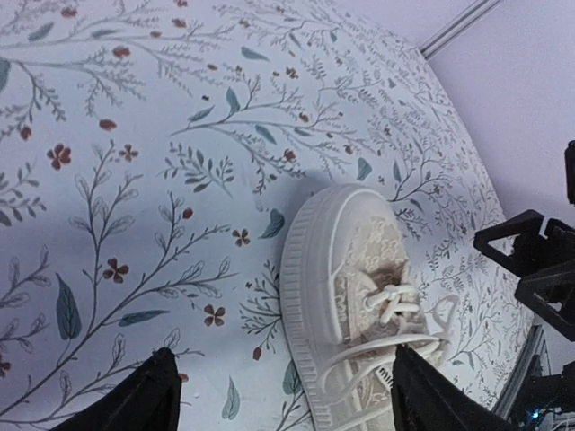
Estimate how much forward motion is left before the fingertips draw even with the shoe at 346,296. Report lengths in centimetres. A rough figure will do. Close to 7 centimetres.
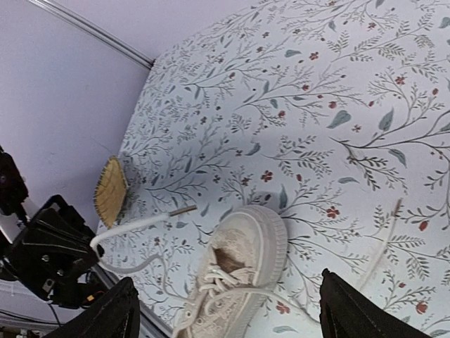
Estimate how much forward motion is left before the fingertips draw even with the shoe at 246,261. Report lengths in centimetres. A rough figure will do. Close to 12 centimetres.
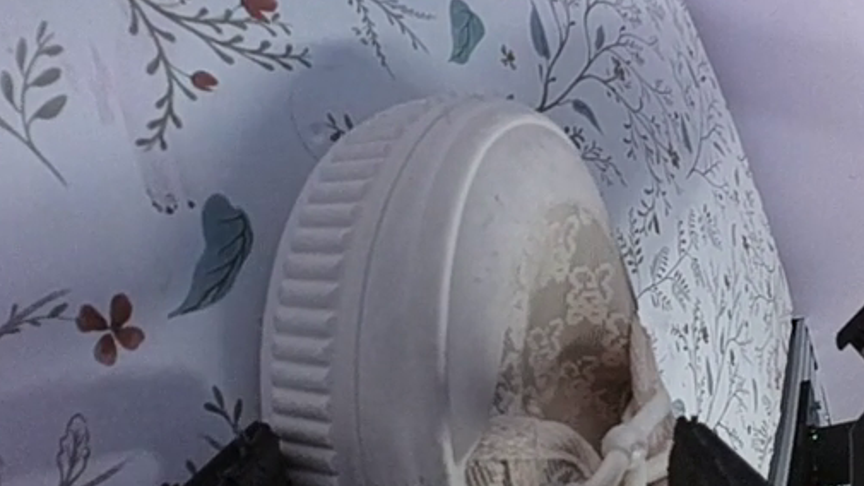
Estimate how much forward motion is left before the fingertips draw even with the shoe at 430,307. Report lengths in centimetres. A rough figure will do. Close to 1 centimetre.
